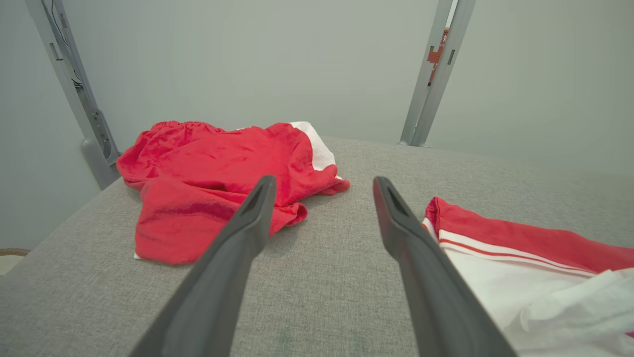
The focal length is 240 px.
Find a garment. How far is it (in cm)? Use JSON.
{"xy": [194, 165], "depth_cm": 27.1}
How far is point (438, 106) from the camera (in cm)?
65.4
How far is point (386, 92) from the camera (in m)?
0.65
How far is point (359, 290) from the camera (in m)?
0.18
